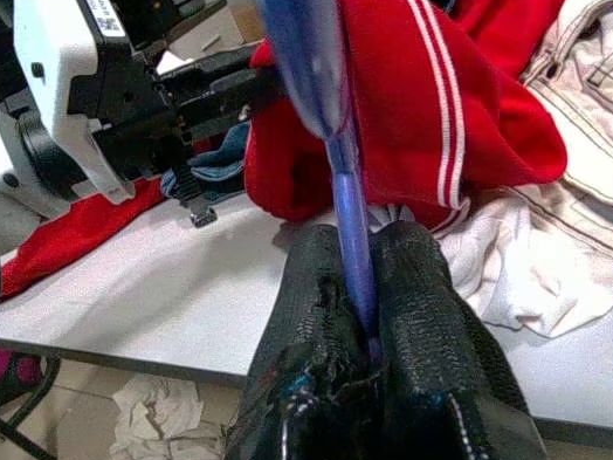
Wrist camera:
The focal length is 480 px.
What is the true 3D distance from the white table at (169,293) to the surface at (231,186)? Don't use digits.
Eleven centimetres
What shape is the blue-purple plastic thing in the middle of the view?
It is long and narrow like a rod, with a wider part at the top.
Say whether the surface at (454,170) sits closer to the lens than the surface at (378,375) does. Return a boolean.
False
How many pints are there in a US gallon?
There are 8 US pints in a US gallon.
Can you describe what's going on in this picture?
A close-up view shows black gripper fingers and a blue-purple plastic piece in front of a white table with red, white and denim-blue fabrics on it, while another robot gripper reaches in from the left.
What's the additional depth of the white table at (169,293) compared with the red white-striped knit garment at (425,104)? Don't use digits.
Eighteen centimetres
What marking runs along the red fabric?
A pair of white stripes runs along the red fabric.
